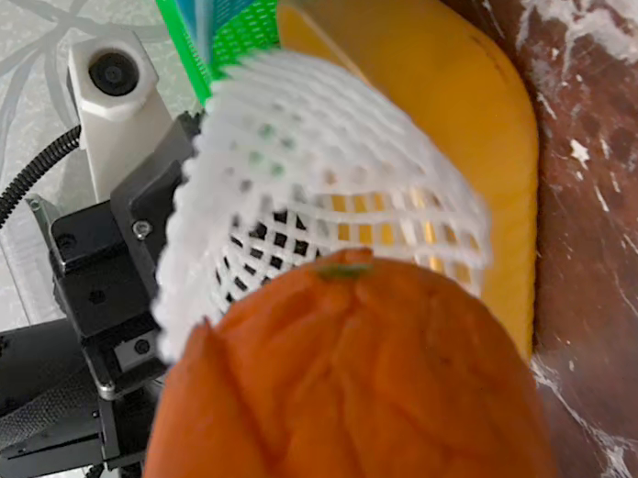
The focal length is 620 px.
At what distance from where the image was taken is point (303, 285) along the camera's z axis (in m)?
0.08

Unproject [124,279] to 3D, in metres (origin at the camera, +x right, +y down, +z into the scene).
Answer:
(-0.078, 0.014, 0.253)

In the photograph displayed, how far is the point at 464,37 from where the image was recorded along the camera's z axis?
0.25 meters

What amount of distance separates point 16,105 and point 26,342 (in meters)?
0.64

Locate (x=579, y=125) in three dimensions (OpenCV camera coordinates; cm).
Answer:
(10.0, -4.1, 23.1)

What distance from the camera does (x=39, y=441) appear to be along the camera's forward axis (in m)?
0.30

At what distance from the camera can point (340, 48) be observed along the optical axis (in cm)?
24.8

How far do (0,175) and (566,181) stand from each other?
0.78m

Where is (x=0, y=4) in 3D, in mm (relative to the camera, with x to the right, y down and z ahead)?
(-435, -302, 837)

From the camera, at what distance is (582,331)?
0.996ft

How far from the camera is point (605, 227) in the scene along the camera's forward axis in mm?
247

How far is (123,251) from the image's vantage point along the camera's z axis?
25.5cm

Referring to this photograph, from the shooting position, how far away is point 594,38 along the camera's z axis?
0.20 metres

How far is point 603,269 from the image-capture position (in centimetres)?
26.1
